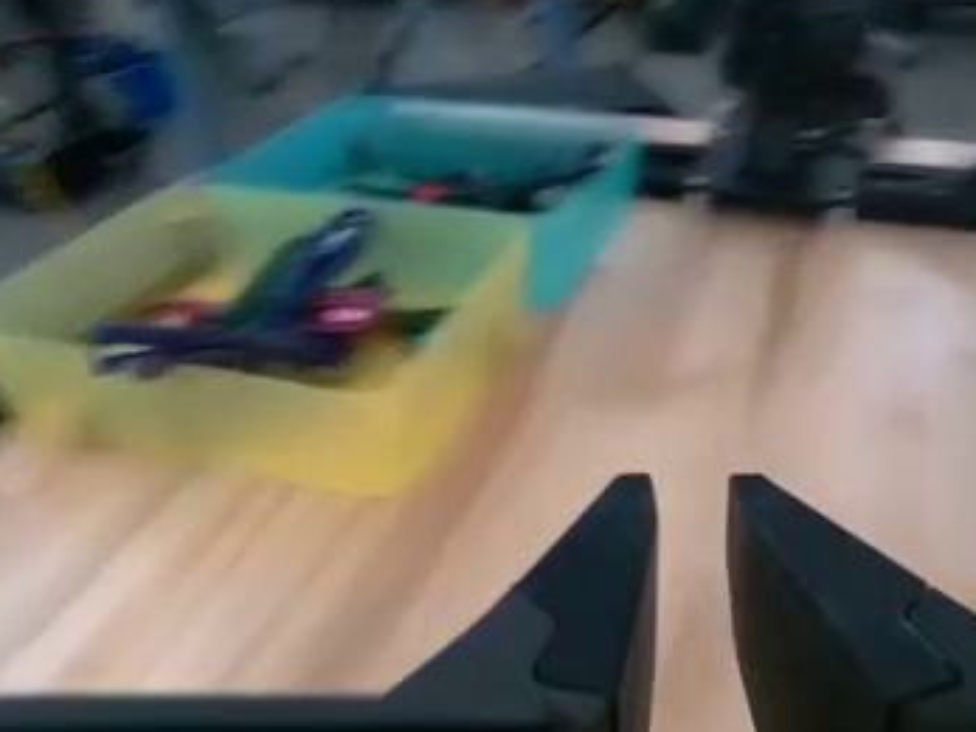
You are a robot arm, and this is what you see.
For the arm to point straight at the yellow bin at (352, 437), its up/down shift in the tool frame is 11.5 centimetres down.
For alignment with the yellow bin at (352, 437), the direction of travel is left.
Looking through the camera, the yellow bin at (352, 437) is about 40.8 centimetres away.
